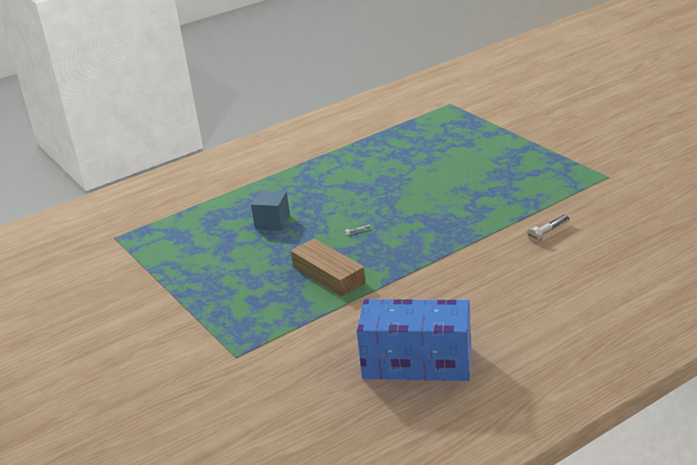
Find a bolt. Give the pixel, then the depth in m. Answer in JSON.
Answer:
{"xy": [539, 232], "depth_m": 1.394}

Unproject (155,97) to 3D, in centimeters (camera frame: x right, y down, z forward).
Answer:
(-68.5, -47.9, 361.8)

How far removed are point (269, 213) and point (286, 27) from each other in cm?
348.2

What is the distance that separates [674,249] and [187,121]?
8.581 feet

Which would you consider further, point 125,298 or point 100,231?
point 100,231

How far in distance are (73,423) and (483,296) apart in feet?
1.739

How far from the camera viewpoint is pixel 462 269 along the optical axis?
1369mm

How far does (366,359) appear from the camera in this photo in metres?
1.179

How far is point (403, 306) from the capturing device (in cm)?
119.0

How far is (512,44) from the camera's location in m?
2.024

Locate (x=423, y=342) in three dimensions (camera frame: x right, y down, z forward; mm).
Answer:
(85, 125, 1154)

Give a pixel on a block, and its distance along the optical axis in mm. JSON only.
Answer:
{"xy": [328, 267], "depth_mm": 1355}

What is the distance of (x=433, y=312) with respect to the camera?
117.4 cm

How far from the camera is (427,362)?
3.836 feet

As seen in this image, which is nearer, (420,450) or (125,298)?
(420,450)

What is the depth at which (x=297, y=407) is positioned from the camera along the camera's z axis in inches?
45.85

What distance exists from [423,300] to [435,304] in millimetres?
17

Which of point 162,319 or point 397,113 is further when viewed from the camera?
point 397,113

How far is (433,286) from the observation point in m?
1.343
